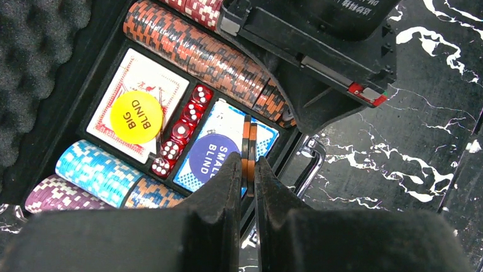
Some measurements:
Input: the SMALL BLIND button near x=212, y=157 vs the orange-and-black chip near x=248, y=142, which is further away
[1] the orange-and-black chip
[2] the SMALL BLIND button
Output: [2] the SMALL BLIND button
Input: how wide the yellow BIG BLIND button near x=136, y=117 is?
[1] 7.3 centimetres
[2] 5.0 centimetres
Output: [2] 5.0 centimetres
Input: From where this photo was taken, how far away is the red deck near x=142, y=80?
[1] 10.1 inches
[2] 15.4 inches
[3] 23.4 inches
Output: [1] 10.1 inches
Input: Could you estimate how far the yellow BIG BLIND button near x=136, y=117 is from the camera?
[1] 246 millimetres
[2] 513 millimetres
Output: [1] 246 millimetres
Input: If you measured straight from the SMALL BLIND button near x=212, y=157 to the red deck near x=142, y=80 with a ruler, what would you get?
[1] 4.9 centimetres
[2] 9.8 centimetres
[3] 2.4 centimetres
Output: [2] 9.8 centimetres
